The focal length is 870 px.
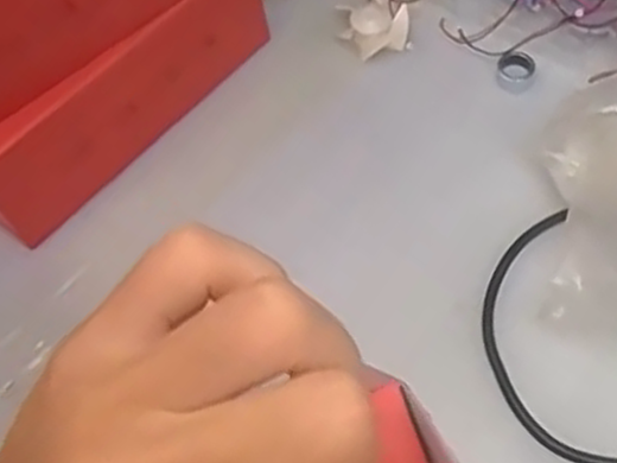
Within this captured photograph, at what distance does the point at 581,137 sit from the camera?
1.410ft

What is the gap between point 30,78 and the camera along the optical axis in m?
0.425

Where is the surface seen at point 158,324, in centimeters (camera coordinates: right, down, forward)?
(-3.0, 1.9, 18.8)

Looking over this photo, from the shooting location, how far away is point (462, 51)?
0.505 meters

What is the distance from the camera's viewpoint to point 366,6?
20.29 inches

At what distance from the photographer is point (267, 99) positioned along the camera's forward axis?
0.507m

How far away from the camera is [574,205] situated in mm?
422

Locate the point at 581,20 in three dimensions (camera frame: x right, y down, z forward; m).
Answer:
(0.164, -0.127, 0.497)

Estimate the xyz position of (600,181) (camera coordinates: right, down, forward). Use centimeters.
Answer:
(14.3, -2.5, 40.8)

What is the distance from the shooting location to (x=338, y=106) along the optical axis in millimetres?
501

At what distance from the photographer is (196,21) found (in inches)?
18.56

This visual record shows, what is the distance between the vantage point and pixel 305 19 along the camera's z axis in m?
0.537
